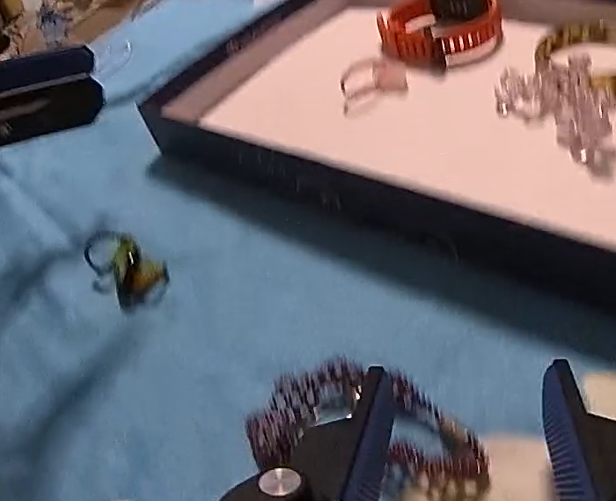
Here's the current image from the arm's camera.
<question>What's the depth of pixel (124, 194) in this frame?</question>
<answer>Roughly 28.7 cm.</answer>
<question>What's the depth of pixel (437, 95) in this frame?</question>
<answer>Roughly 24.8 cm.</answer>
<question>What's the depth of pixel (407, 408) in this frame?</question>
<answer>Roughly 14.8 cm.</answer>
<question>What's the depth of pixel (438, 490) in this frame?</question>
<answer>Roughly 12.9 cm.</answer>
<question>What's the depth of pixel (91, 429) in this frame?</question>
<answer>Roughly 18.6 cm.</answer>
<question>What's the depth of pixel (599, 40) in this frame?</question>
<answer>Roughly 24.0 cm.</answer>
